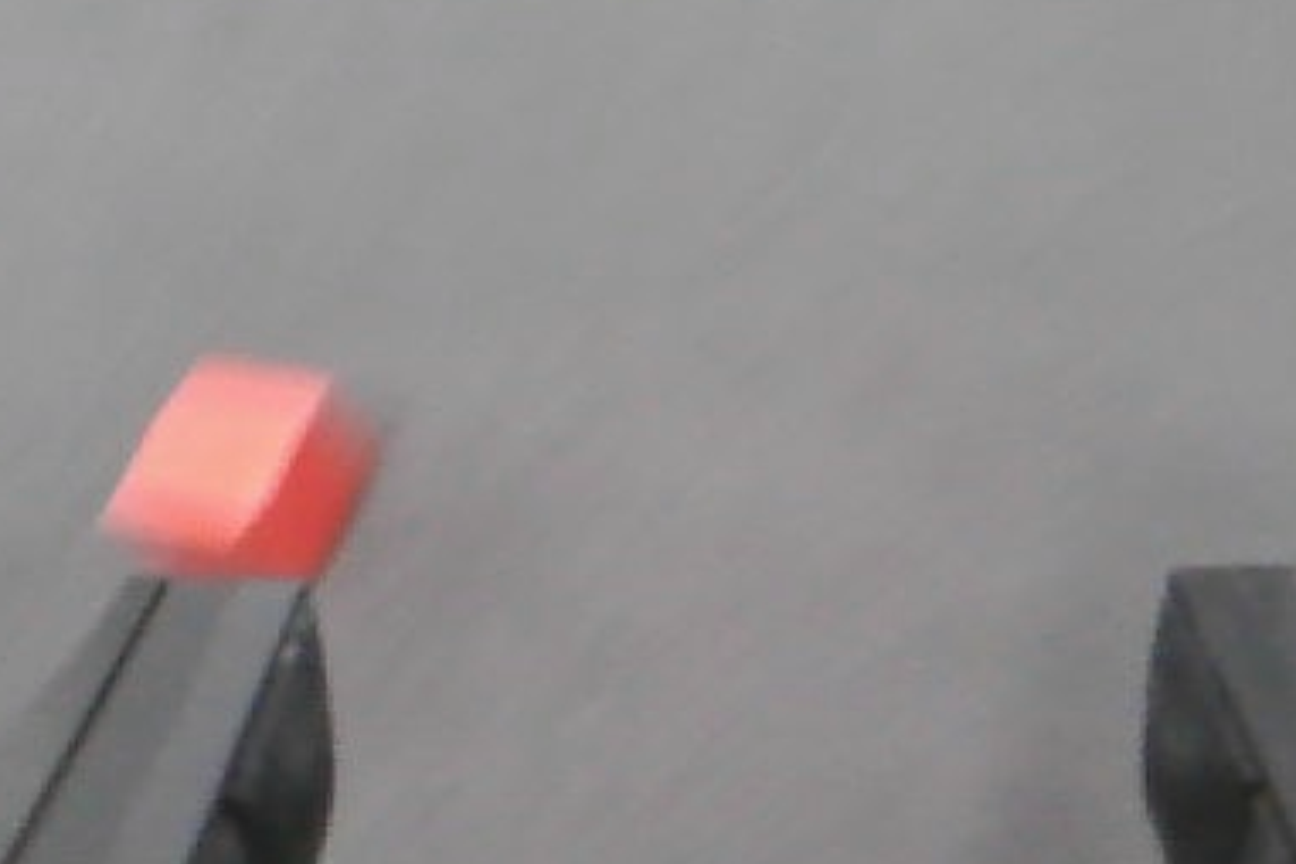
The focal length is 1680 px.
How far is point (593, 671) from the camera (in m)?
0.37
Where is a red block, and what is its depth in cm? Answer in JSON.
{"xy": [250, 471], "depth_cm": 37.1}
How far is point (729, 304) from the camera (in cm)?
42.7
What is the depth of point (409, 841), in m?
0.35
